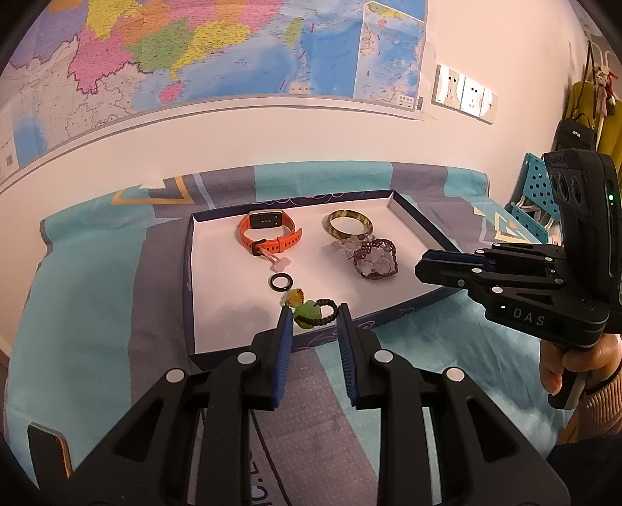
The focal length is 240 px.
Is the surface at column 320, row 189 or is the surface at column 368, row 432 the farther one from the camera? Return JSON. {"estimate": "surface at column 320, row 189"}
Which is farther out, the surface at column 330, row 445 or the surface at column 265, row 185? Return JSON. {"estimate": "surface at column 265, row 185"}
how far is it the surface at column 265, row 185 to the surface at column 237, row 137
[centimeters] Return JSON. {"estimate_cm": 8.8}
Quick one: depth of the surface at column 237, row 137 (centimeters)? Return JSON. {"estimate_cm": 31.4}
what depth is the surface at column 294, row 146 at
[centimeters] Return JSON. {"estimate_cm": 35.3}
